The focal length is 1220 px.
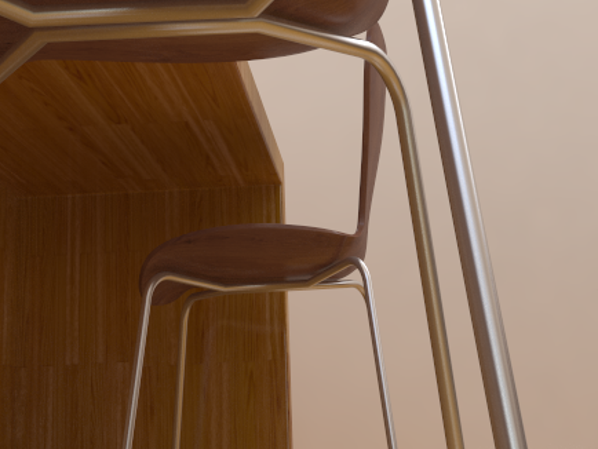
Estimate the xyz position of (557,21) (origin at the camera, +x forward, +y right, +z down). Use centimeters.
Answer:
(293, 63, -50)

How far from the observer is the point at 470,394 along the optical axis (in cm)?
278

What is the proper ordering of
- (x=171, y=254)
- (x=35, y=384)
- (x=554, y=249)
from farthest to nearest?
(x=554, y=249)
(x=35, y=384)
(x=171, y=254)

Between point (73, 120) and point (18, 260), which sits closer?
point (73, 120)

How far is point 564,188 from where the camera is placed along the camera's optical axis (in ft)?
9.37

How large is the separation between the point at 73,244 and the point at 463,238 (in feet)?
5.58

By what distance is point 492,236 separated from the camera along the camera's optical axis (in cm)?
285

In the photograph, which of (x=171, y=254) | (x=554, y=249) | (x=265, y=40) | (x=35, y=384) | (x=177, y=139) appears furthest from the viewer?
(x=554, y=249)

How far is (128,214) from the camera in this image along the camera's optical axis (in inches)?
83.8

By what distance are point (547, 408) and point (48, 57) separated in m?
2.14

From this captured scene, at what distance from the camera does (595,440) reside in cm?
274

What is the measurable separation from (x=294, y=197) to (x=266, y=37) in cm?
213

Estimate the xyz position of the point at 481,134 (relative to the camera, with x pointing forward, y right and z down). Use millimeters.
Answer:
(2893, 437, -216)

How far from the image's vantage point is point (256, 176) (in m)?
2.06

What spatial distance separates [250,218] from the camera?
2.11m

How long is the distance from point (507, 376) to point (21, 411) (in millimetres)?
1721

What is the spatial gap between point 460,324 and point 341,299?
28 cm

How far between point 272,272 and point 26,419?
586 millimetres

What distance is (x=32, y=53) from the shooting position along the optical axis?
2.42 ft

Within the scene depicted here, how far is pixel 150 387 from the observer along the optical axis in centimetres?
207

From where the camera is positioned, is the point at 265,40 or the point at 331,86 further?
the point at 331,86

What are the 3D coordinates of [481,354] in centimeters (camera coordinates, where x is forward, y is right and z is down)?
(47, 7, 5)
